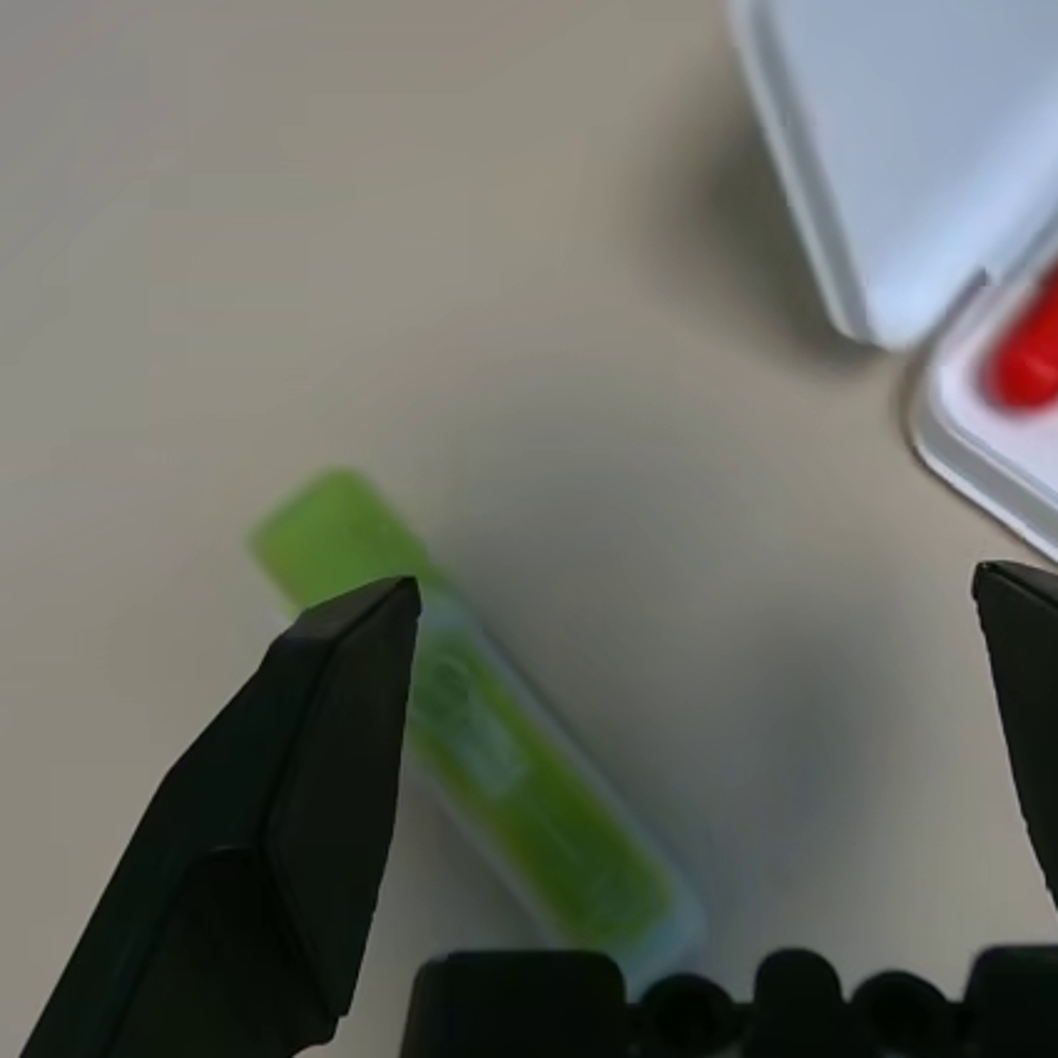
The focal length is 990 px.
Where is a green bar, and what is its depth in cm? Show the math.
Pixel: (491, 738)
Endpoints: (426, 773), (532, 690)
Apparent span = √((532 - 426)² + (773 - 690)²) = 135 px
True span ≈ 2.4 cm
Depth = focal length × true span / apparent span = 990 × 2.4 / 135 = 17.6 cm
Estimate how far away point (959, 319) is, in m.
0.193
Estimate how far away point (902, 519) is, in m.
0.190
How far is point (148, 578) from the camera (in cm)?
19.4
